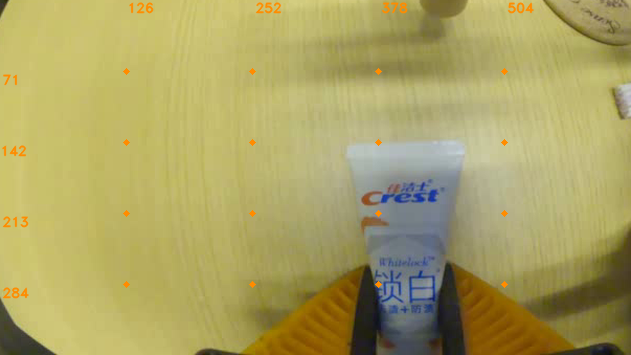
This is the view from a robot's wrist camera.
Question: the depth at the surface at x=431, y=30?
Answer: 147 mm

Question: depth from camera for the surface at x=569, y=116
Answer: 130 mm

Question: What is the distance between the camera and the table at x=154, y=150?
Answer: 178 mm

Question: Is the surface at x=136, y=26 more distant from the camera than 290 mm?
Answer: no

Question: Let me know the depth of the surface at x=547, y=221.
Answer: 133 mm

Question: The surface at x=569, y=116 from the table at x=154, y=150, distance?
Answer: 227 mm

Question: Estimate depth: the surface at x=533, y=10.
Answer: 134 mm

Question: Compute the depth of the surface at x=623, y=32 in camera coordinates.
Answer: 117 mm

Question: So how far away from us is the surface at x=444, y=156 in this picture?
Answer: 139 mm

